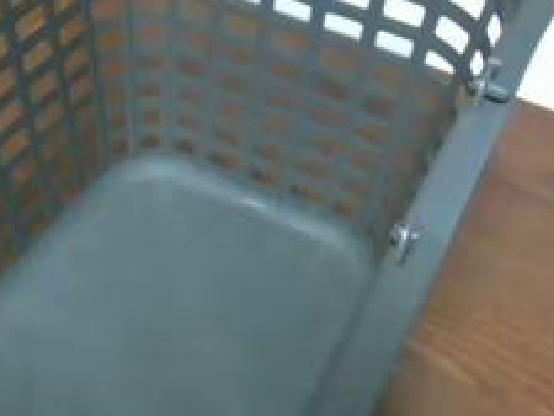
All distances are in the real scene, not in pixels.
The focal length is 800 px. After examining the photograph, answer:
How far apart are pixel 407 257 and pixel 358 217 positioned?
33.4 centimetres

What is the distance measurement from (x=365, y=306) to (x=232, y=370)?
0.946ft

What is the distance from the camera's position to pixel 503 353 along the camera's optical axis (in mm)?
575

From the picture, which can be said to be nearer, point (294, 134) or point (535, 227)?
point (294, 134)

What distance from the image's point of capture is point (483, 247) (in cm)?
64.8

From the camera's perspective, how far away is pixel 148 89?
2.000ft

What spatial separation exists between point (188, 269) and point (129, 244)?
0.05 m

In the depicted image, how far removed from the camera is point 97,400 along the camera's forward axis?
0.49 m

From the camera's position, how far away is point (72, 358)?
0.51 metres

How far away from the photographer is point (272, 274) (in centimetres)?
58.2

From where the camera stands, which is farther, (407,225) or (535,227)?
(535,227)

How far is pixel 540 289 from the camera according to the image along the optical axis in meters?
0.62

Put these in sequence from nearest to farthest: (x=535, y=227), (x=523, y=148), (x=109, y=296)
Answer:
(x=109, y=296), (x=535, y=227), (x=523, y=148)

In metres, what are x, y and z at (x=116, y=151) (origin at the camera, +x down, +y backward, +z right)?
(-0.044, -0.630, -0.127)

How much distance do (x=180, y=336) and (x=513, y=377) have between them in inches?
9.21

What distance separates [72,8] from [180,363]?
0.24m

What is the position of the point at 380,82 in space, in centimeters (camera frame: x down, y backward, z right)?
(-8.0, -52.9, 6.6)

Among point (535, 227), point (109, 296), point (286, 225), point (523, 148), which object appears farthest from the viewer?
point (523, 148)

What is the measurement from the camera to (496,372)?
0.56m

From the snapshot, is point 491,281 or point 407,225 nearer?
point 407,225

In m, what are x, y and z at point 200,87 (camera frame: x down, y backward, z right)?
(-0.088, -0.596, -0.057)

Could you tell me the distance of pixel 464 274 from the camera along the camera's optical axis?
24.57 inches

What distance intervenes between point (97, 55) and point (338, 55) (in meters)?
0.17
